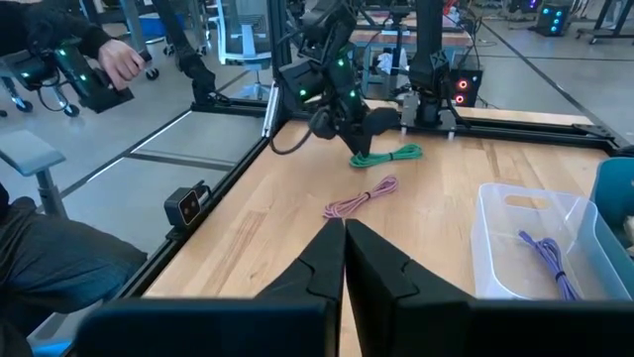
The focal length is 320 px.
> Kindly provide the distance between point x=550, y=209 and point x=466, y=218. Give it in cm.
About 11.4 centimeters apart.
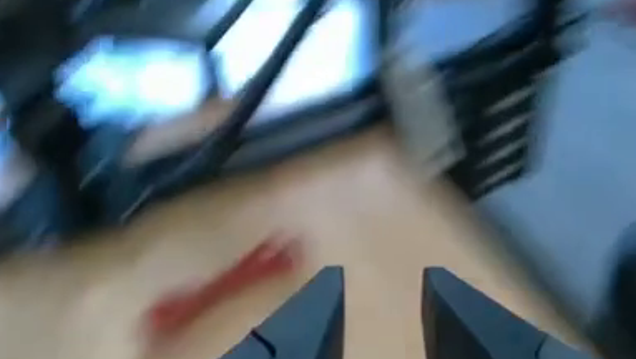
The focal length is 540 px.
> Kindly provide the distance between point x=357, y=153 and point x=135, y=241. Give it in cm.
About 25.5 centimeters apart.
